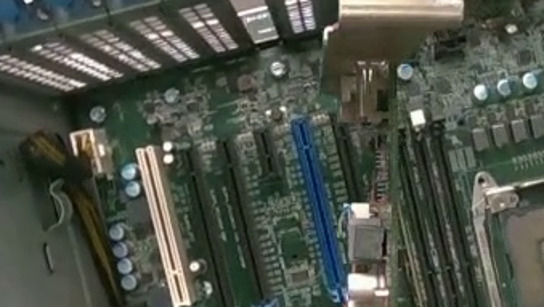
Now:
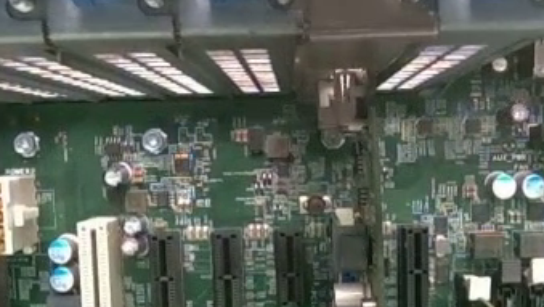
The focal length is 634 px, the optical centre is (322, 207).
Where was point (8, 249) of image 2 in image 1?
[100, 170]
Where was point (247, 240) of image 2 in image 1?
[239, 144]
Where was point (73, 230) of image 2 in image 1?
[133, 159]
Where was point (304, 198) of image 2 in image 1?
[268, 111]
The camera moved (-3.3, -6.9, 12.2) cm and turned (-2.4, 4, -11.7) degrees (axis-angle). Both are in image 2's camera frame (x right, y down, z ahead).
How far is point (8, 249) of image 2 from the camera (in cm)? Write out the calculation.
Same point in image 1: (100, 170)
Lens distortion: small
With the camera's turn undone = (100, 170) rotated by (2.4, -4, 11.7) degrees = (63, 92)
Disparity in y = 92 - 249 = -157 px
Pixels from centre = 92 - 207 = -115 px
Depth = (focal length × move down - pixels from centre × move ahead) / disparity = (634 × (-6.9) - (-115) × 12.2) / (-157) = (-4374.6 - (-1403)) / (-157) = -2971.6 / (-157) = 18.9 cm
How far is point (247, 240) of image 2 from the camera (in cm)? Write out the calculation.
Same point in image 1: (239, 144)
Lens distortion: small
With the camera's turn undone = (239, 144) rotated by (2.4, -4, 11.7) degrees = (211, 96)
Disparity in y = 96 - 240 = -144 px
Pixels from centre = 96 - 207 = -111 px
Depth = (focal length × move down - pixels from centre × move ahead) / disparity = (634 × (-6.9) - (-111) × 12.2) / (-144) = (-4374.6 - (-1354.2)) / (-144) = -3020.4 / (-144) = 21.0 cm
